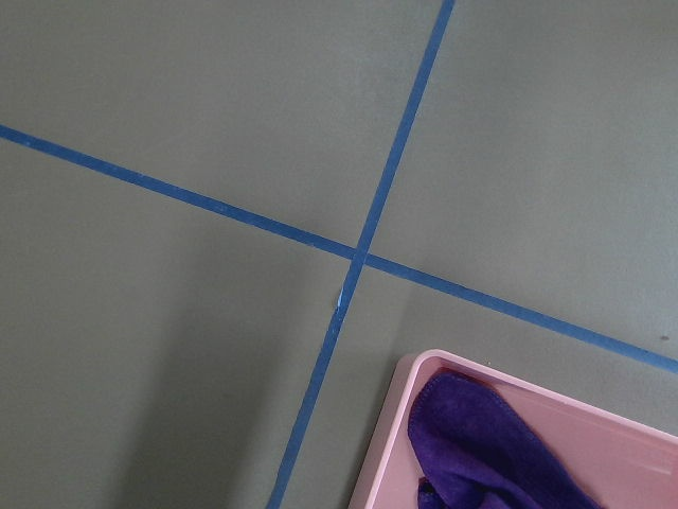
**Camera-to-point 314,411 range?**
Around 388 mm

**Determine the distance from point 447,39 to point 314,411.**
Around 335 mm

**From the camera's point of view, is point 477,361 more than 950 mm away? True or false?**
False

**Estimate how far point 439,226 lies from point 619,119 in the physical scene.**
Around 187 mm

**How far from the camera would you say point 447,39 is?**
Around 429 mm

**point 619,119 further than 200 mm from cam
True or false?**
True

**Let me know the depth of point 439,226.**
Around 409 mm

